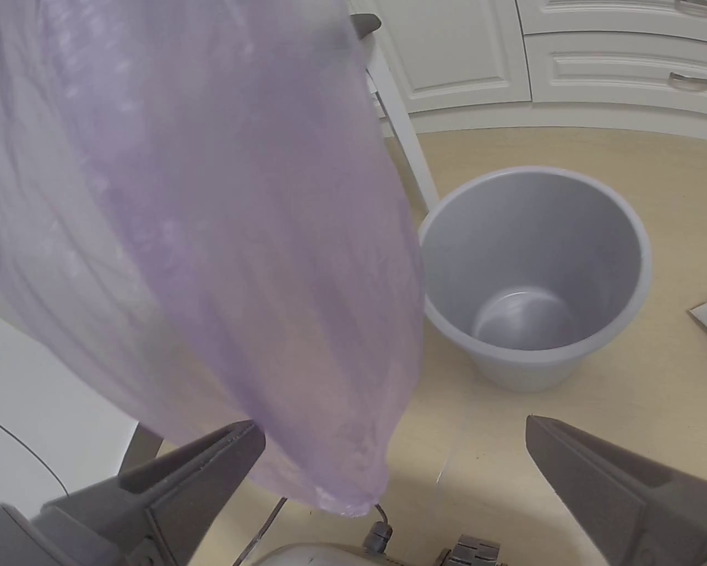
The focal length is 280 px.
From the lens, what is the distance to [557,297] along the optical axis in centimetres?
39.1

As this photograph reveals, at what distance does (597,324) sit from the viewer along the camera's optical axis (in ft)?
0.867

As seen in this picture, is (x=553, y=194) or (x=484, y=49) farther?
(x=484, y=49)

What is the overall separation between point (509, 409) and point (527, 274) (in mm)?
211

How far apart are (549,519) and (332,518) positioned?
331 millimetres

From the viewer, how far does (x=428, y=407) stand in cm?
42.3

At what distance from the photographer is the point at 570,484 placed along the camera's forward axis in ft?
0.179

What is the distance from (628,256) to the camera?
7.62 inches

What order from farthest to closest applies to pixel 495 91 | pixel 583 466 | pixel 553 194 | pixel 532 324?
pixel 495 91, pixel 532 324, pixel 553 194, pixel 583 466

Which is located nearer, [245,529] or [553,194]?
[553,194]

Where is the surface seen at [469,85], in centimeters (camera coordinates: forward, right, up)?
(63.3, 29.9, 53.6)

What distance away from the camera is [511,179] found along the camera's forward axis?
0.949 feet

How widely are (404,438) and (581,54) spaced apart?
0.870 meters

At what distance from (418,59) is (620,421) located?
90.0 centimetres

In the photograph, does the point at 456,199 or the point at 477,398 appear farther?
the point at 477,398

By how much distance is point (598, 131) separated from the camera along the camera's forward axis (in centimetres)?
52.3

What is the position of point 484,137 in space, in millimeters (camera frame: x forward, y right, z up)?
(713, 368, 422)

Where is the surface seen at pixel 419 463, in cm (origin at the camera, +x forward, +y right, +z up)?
(38.2, 9.5, -27.4)

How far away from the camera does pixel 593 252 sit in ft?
0.863

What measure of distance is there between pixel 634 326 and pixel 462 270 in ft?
0.973

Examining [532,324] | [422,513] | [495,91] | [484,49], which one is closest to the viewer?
[422,513]

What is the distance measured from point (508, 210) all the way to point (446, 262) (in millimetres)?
106

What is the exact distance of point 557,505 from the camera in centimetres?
25.5
